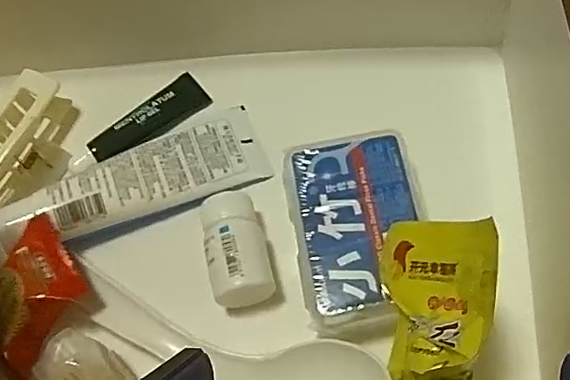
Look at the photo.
Suppose someone at the camera is told the yellow snack packet at (437,268) is leftward of the white tube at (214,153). Were they told the truth?
=> No
If the photo were a map with north at the top, would the white tube be south of the small white bottle at (234,240)?
=> No
Once the picture is given a quarter turn to the left, is the white tube positioned higher or lower than the yellow snack packet at (437,268)?
=> Lower
